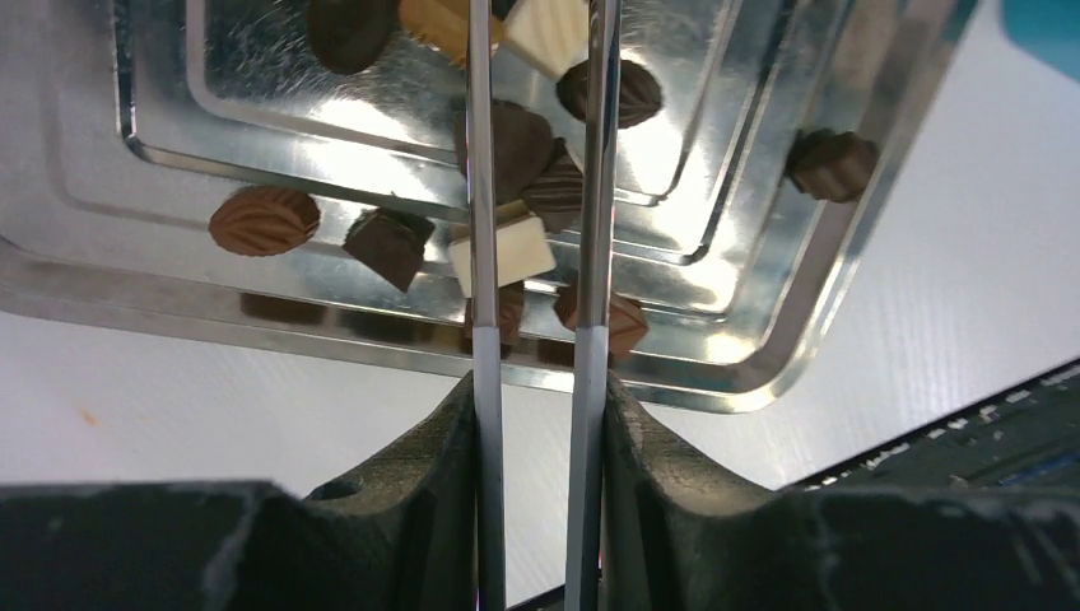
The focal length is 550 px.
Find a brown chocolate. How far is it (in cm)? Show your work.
Pixel: (264, 222)
Edges: (264, 186), (264, 255)
Span in pixels = 255 - 186 = 69 px
Real span ≈ 2.4 cm
Distance from the camera = focal length × real span / span in pixels = 550 × 2.4 / 69 = 19.1 cm
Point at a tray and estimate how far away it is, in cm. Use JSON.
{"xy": [181, 107], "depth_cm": 18.6}
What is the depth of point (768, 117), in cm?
21.4
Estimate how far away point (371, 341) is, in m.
0.22
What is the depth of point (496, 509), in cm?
11.1
